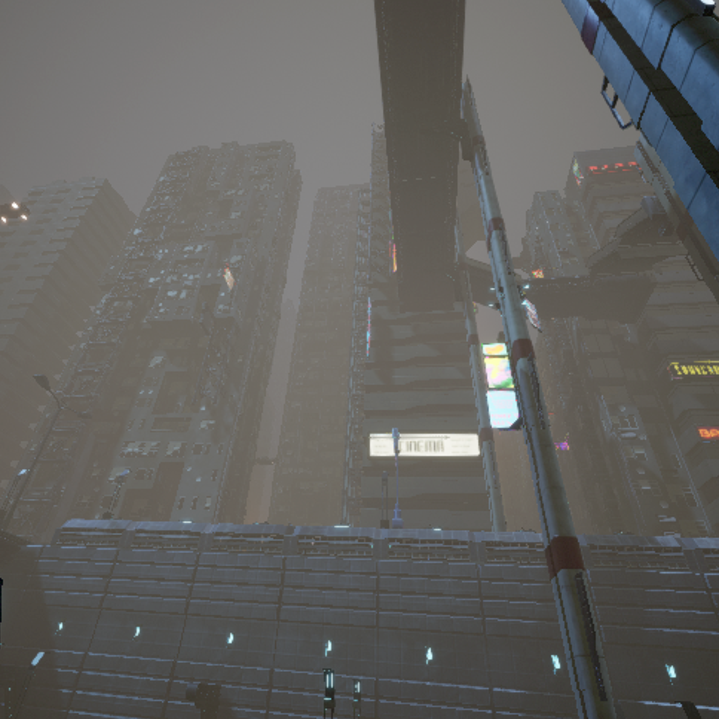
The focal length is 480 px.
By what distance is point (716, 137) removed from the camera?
7.53 m

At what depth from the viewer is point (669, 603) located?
92.4ft

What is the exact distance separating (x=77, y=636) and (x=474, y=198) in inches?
2748

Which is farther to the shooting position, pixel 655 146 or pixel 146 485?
pixel 146 485

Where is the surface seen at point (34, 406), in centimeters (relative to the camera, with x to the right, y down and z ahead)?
(-5151, 730, 7226)

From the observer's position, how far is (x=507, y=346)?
24227 mm

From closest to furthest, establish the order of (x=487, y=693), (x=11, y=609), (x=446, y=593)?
(x=487, y=693), (x=446, y=593), (x=11, y=609)

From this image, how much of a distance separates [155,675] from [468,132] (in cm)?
4155

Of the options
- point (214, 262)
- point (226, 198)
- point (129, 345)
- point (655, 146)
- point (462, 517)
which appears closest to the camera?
point (655, 146)

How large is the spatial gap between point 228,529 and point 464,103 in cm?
3688

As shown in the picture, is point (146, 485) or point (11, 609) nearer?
point (11, 609)

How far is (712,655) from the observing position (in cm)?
2695

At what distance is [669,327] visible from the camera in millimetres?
49167

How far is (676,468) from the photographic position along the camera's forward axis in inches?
1755

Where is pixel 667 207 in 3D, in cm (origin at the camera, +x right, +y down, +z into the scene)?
(1865, -939, 2986)

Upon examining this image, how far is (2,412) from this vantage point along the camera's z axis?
6471 centimetres

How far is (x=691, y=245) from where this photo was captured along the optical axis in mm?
27757

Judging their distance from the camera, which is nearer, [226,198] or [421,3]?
[421,3]

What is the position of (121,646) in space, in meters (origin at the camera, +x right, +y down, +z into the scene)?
(-14.89, 17.74, 29.73)

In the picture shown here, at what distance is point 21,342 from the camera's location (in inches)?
2690

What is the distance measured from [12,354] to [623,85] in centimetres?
7993

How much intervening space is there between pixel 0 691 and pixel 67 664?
420 cm

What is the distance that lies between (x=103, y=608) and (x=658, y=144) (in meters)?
37.1
